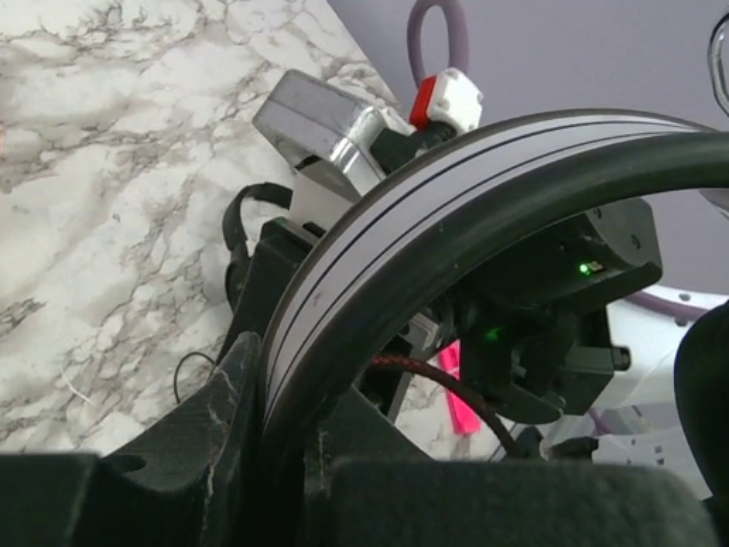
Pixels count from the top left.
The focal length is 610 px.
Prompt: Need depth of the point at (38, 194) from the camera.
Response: 0.494 m

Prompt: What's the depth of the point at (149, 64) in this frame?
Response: 0.617 m

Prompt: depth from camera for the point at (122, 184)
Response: 0.546 m

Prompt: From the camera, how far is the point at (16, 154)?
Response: 0.496 m

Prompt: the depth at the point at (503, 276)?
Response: 0.270 m

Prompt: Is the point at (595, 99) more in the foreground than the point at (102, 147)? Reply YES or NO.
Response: NO

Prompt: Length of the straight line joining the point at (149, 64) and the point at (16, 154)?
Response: 0.183 m

